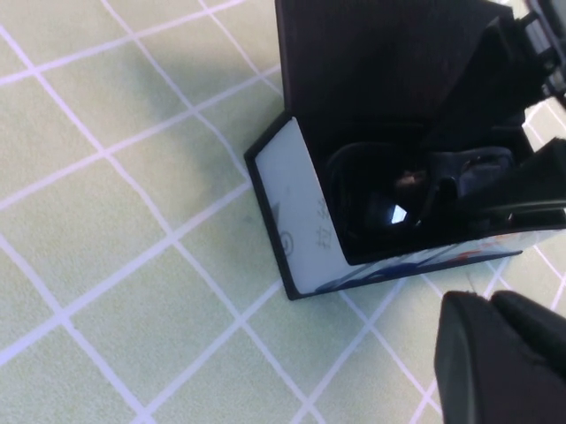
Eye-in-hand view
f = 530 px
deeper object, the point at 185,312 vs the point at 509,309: The point at 185,312
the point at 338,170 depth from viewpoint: 220 mm
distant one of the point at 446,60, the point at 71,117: The point at 446,60
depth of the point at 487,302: 105 mm
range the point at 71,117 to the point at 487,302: 156 mm
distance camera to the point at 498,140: 275 mm
